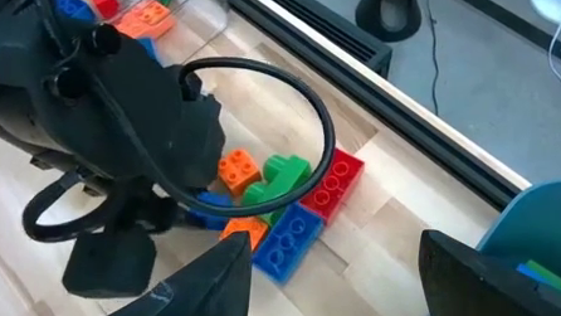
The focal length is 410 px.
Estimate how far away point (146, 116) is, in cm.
19.7
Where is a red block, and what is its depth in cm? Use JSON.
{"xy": [323, 199], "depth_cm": 35.6}
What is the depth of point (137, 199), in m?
0.274
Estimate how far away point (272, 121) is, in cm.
41.7
